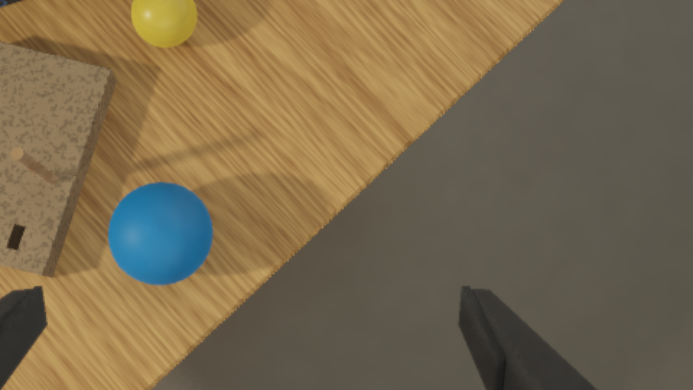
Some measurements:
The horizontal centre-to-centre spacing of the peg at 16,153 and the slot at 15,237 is 37 mm.
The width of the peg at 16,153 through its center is 6 mm.
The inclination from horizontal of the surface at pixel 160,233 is 10 degrees.
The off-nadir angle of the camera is 14 degrees.
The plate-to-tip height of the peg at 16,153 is 59 mm.
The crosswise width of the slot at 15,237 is 6 mm.
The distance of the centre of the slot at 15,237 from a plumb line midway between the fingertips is 135 mm.
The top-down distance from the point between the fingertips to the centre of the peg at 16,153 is 135 mm.
